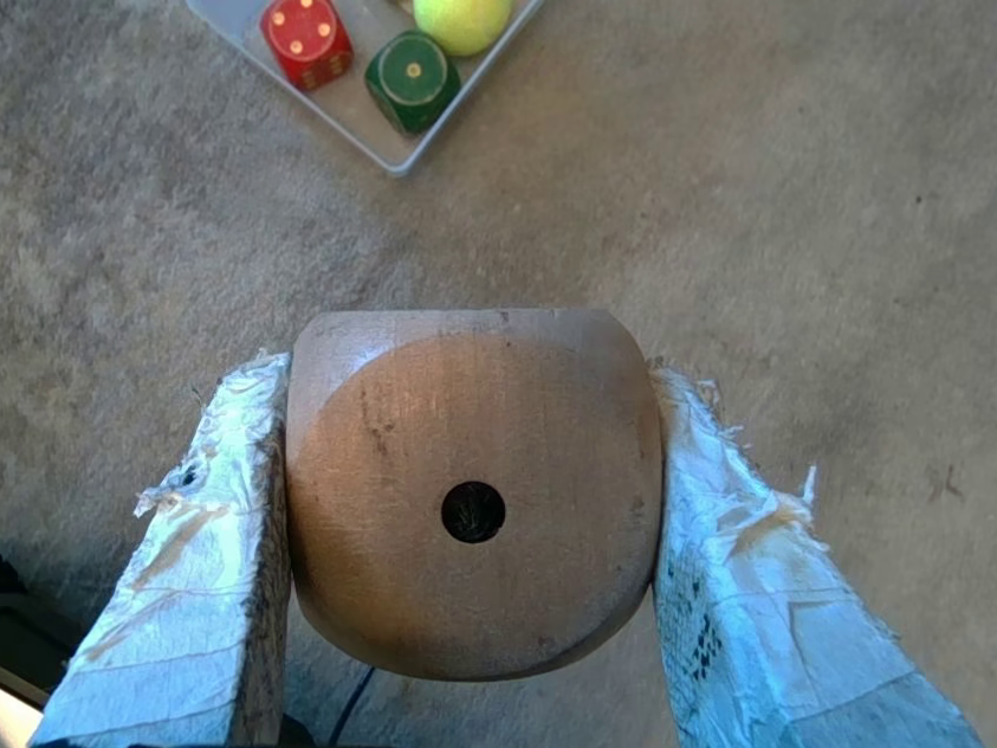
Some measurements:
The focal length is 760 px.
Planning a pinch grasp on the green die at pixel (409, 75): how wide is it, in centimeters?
5.3
